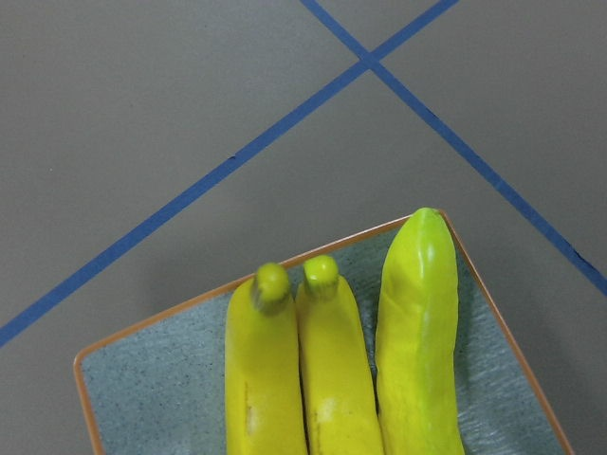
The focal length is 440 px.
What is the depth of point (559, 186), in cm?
32.8
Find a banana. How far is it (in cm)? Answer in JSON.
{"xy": [342, 422], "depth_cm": 20.1}
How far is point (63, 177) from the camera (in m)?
0.304
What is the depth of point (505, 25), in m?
0.366
